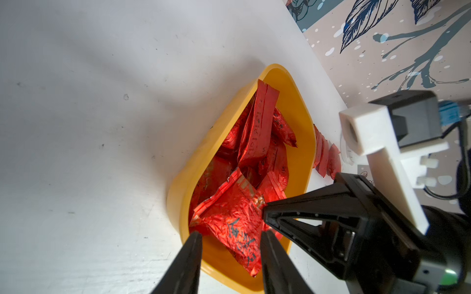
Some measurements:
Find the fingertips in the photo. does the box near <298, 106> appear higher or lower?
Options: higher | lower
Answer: higher
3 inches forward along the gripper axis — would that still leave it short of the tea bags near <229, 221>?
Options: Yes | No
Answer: No
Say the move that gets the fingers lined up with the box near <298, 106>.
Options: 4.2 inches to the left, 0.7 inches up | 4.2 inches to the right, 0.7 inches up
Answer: 4.2 inches to the right, 0.7 inches up
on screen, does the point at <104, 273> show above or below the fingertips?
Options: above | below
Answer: below
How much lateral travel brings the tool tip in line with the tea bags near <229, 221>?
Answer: 0.1 inches to the left
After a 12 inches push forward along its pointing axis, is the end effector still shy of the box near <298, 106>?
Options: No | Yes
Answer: No
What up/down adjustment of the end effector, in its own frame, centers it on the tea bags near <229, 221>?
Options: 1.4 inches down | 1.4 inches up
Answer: 1.4 inches down
